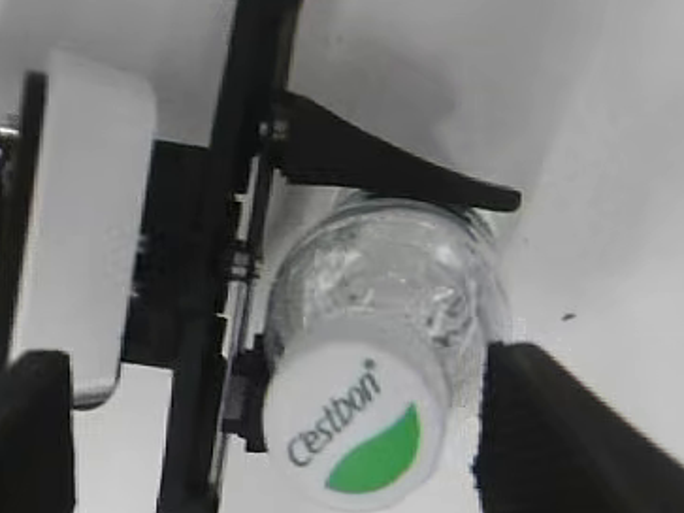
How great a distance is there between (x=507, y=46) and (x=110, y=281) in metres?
0.18

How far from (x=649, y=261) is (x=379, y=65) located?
0.11 m

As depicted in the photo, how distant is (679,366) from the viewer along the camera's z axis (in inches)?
12.69

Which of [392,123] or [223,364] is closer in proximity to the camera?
[223,364]

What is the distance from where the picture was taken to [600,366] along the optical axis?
1.072 feet

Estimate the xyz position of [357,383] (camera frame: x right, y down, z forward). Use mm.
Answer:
(2, 21, 155)

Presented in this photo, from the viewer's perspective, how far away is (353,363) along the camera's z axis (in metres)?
0.15

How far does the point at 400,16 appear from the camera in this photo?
1.025 feet

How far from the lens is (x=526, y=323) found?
32.8cm

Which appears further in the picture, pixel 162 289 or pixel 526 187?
pixel 526 187

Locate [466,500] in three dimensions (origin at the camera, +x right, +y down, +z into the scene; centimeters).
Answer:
(4.5, 8.8, 34.3)

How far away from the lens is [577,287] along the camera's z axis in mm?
322

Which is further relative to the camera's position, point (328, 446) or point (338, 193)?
point (338, 193)

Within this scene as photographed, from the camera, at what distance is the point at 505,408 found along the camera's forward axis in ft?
0.36

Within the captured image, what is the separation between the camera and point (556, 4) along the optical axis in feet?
1.00

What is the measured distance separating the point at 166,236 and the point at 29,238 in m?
0.06

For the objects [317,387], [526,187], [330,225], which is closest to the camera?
[317,387]

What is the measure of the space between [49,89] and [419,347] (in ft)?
0.28

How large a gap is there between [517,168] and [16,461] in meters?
0.24

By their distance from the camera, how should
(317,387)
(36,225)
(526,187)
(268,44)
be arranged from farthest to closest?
(526,187), (268,44), (36,225), (317,387)

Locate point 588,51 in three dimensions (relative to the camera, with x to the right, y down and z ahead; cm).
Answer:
(8.0, -6.7, 30.6)

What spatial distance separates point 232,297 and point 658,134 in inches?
5.90

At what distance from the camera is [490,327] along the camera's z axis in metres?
0.23
